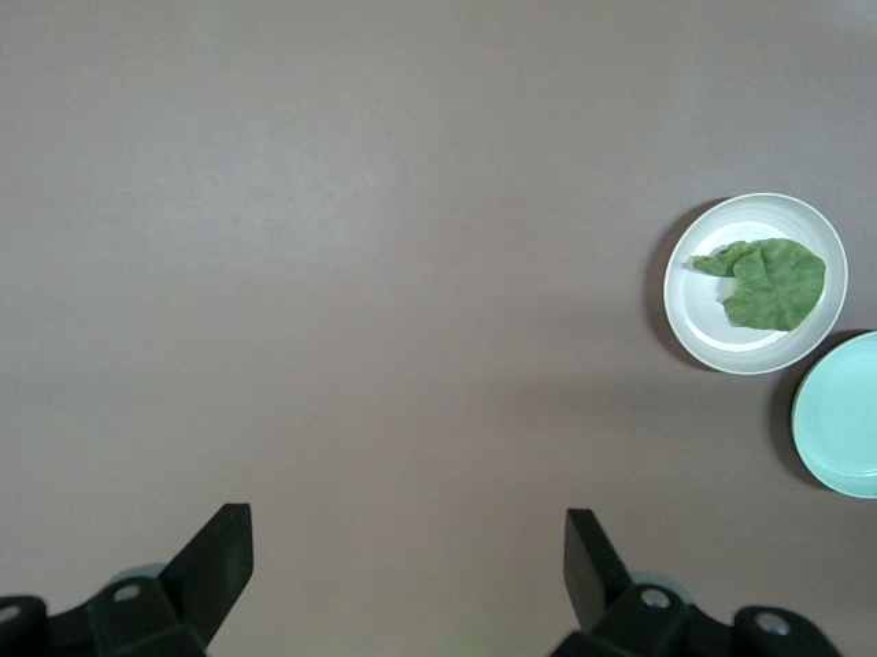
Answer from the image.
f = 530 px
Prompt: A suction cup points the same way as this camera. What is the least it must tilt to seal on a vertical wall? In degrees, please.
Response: Approximately 81 deg.

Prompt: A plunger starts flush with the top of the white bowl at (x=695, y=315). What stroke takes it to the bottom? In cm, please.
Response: Approximately 1.6 cm.

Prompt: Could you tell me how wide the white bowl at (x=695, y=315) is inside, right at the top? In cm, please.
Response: Approximately 18.5 cm.

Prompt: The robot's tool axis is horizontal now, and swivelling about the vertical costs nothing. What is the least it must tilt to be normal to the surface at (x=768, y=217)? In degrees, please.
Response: Approximately 71 deg.

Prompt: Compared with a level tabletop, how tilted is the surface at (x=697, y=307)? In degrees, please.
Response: Approximately 9 deg.

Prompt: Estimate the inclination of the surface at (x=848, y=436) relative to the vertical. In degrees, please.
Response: Approximately 88 deg.

